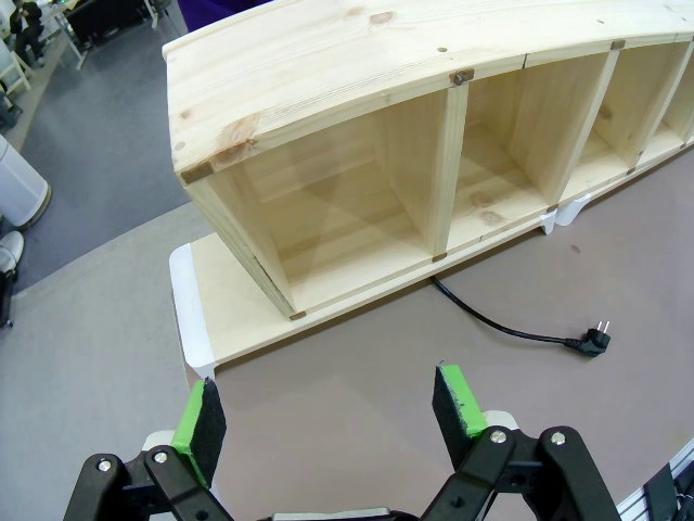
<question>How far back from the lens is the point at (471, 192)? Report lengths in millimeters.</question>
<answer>511</answer>
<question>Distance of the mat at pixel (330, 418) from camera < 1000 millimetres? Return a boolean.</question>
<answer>true</answer>
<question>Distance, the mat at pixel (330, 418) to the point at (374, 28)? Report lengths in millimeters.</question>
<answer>430</answer>
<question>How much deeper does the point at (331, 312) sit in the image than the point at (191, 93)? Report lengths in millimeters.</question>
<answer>198</answer>
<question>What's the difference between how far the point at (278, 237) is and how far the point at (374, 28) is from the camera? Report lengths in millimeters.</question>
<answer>236</answer>
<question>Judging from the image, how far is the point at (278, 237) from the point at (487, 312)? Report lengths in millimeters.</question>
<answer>298</answer>
